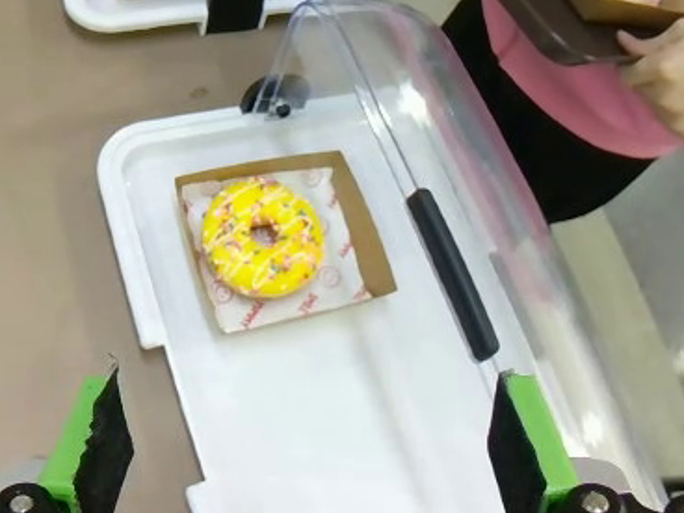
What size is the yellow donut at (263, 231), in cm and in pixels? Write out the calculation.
Real span ≈ 9.0 cm
Edge pixels: (203, 237), (322, 237)
Apparent span = 322 − 203 = 119 px
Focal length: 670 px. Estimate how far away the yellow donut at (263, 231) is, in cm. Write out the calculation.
Distance = focal length × real span / apparent span = 670 × 9.0 / 119 = 50.7 cm
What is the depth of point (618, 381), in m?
0.363
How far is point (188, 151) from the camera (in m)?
0.537
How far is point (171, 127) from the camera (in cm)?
53.3
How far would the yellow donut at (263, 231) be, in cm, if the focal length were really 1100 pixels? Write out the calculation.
Distance = focal length × real span / apparent span = 1100 × 9.0 / 119 = 83.2 cm
